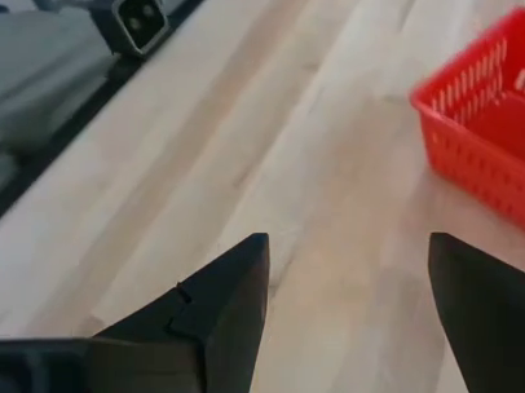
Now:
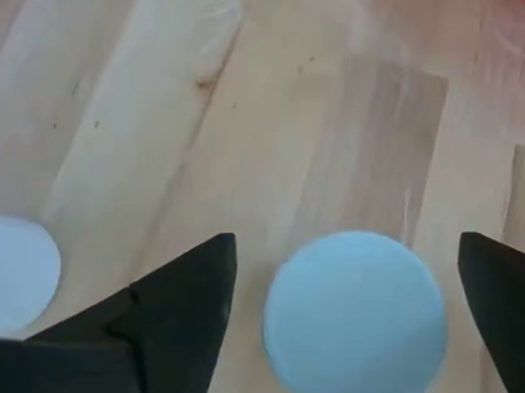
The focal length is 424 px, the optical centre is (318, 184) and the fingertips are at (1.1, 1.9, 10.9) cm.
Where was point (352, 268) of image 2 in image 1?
out of view
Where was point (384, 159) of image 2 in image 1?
[403, 359]
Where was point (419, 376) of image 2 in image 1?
out of view
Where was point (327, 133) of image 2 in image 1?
[358, 333]
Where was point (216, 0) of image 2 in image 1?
[285, 223]
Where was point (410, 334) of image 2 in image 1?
out of view
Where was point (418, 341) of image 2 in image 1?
out of view
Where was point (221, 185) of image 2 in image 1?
[272, 374]
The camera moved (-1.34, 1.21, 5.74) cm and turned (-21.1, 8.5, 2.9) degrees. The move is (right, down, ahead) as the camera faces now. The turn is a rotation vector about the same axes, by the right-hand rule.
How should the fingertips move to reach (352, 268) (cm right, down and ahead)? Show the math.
Same point in image 1: out of view, so can't triangulate
Depth ≈ 10.0 cm
Right of the camera = (x - centre x) * depth / focal length = (352 - 318) * 10.0 / 424 = 0.8 cm
Down from the camera = (y - centre y) * depth / focal length = (268 - 184) * 10.0 / 424 = 2.0 cm
From the fingertips = (right, down, depth) - fingertips = (0.8, 2.0, 10.0) - (1.1, 1.9, 10.9) = (-0.3, 0.1, -0.9) cm
Between the fingers? yes
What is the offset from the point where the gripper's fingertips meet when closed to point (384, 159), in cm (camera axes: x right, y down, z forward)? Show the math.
Same point in image 1: (403, 359)
Lens distortion: small
With the camera's turn undone = (403, 359) rotated by (21.1, -8.5, -2.9) degrees = (339, 190)
Parallax in x = 339 - 384 = -45 px
Pixels from centre = 339 - 318 = 21 px
Depth = (focal length * move right - pixels from centre * move ahead) / parallax = (424 * (-1.34) - 21 * 5.74) / (-45) = (-568.16 - 120.54) / (-45) = -688.7 / (-45) = 15.3 cm
Right of the camera = (x - centre x) * depth / focal length = (384 - 318) * 15.3 / 424 = 2.4 cm
Down from the camera = (y - centre y) * depth / focal length = (159 - 184) * 15.3 / 424 = -0.9 cm
From the fingertips = (right, down, depth) - fingertips = (2.4, -0.9, 15.3) - (1.1, 1.9, 10.9) = (1.3, -2.8, 4.4) cm
Between the fingers? no
